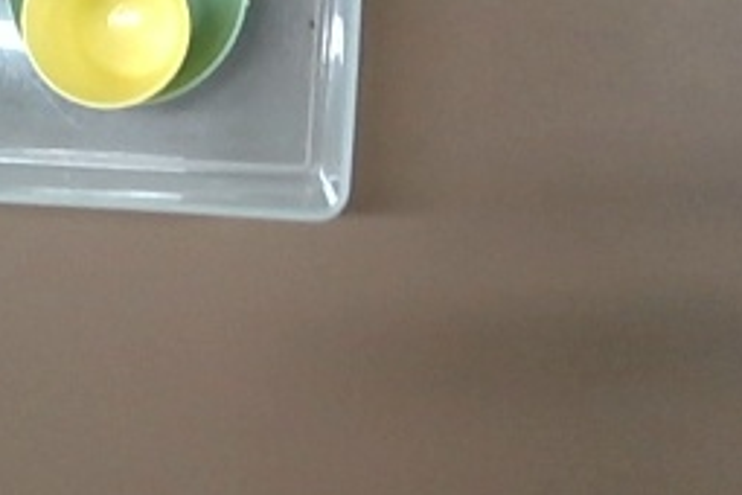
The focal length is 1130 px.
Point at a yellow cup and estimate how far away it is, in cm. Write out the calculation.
Position in the image: (103, 7)
Opposite edges: (21, 26), (190, 26)
Apparent size = 190 - 21 = 169 px
True size ≈ 7.5 cm
Distance from the camera = focal length × true size / apparent size = 1130 × 7.5 / 169 = 50.1 cm
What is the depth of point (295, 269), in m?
0.610
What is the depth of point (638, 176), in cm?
60.8
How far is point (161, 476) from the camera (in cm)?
61.8
